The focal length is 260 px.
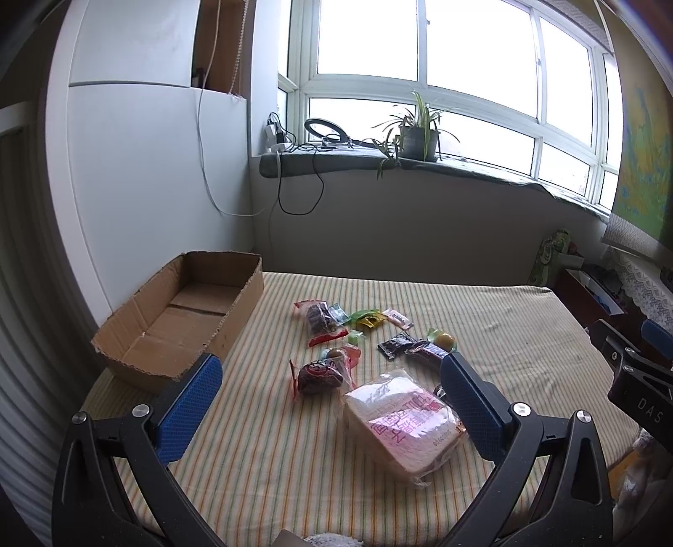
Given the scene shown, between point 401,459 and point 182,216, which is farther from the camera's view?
point 182,216

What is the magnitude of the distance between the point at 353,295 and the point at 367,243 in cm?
44.3

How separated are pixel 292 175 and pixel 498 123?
1.38 m

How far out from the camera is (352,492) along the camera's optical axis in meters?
0.17

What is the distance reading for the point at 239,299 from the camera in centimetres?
31.0

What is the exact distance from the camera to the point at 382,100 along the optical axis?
3.909 ft

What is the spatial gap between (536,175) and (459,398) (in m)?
1.93

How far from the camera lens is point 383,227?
808 mm

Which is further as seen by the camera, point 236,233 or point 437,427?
point 236,233

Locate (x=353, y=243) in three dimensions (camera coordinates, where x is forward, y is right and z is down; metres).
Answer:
(0.843, 0.072, -0.118)

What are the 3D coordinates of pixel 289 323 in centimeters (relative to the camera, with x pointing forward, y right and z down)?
(36.7, -6.1, 6.3)

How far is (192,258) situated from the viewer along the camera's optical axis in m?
0.42

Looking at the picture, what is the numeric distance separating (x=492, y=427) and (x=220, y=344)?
0.28 m

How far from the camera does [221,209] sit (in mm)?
622

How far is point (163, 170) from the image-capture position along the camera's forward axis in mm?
372

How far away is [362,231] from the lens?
82.1cm

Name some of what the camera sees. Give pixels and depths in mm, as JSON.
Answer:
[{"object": "empty cardboard box", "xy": [185, 320], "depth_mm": 349}, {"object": "striped table", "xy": [484, 320], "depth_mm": 374}, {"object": "dark packet", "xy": [322, 322], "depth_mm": 341}, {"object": "red date packet", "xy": [318, 375], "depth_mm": 254}]

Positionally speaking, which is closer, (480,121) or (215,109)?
(215,109)
